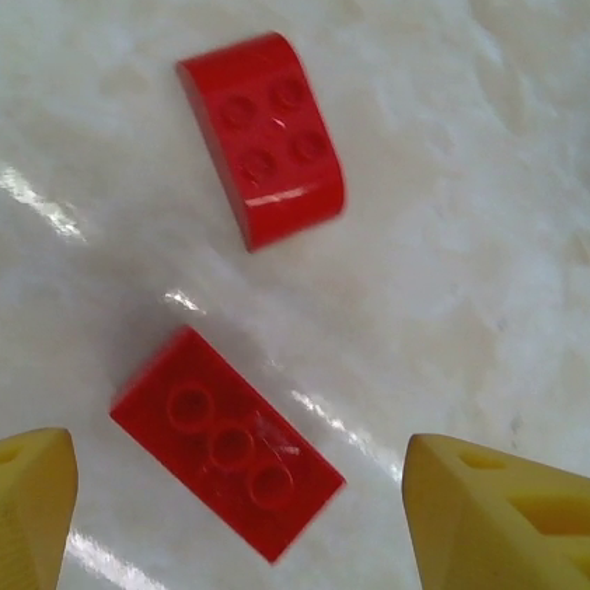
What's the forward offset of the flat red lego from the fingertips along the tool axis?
45 millimetres forward.
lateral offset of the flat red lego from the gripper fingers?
Maybe 4 millimetres to the left.
